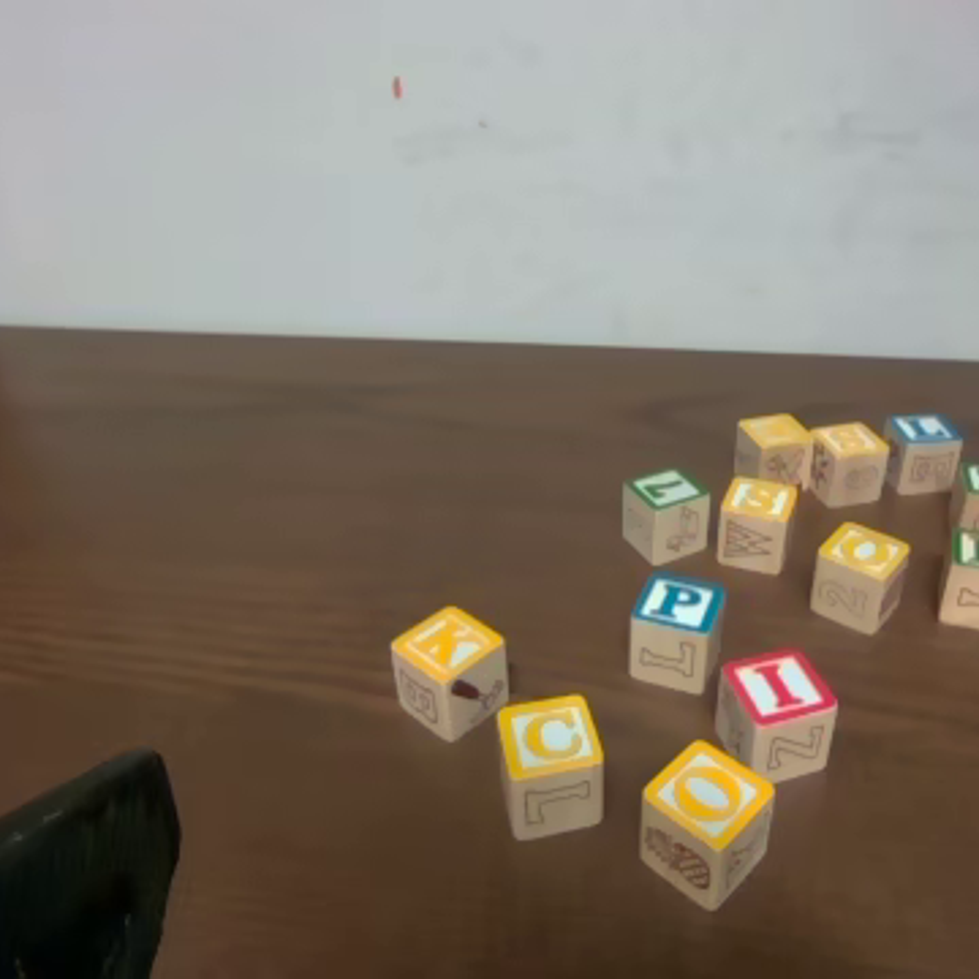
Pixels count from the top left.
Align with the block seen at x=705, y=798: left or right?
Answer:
Right.
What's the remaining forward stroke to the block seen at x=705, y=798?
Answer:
About 12.2 centimeters.
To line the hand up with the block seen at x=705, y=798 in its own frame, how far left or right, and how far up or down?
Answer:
Right 3.3 centimeters, down 12.2 centimeters.
